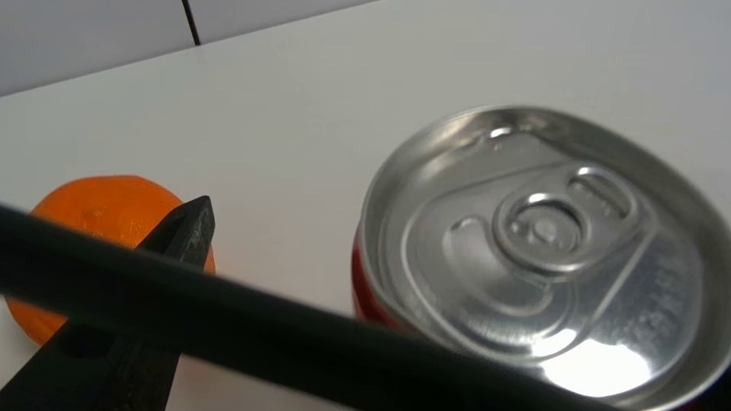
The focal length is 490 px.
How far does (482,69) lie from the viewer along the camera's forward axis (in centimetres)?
33.7

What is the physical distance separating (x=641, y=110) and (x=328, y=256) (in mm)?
220

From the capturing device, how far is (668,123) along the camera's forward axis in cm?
30.5

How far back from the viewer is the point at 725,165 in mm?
284

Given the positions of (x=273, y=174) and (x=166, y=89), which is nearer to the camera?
(x=273, y=174)

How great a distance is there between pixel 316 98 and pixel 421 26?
4.26 inches

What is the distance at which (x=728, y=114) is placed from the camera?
0.31m

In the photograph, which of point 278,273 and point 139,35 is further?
point 139,35

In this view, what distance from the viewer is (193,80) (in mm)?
327

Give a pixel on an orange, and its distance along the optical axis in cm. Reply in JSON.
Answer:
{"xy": [96, 211], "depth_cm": 17.4}

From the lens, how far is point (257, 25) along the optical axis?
358 millimetres

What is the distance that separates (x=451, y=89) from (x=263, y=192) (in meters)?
0.14

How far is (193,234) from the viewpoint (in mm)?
101

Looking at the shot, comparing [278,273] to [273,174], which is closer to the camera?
[278,273]

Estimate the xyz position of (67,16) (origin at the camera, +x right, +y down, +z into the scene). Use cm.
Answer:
(-18.5, -11.7, 29.7)

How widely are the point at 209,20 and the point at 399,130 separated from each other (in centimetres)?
15.9

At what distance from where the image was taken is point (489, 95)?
320 millimetres

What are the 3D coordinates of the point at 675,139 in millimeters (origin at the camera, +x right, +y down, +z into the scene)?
(184, -39, 297)
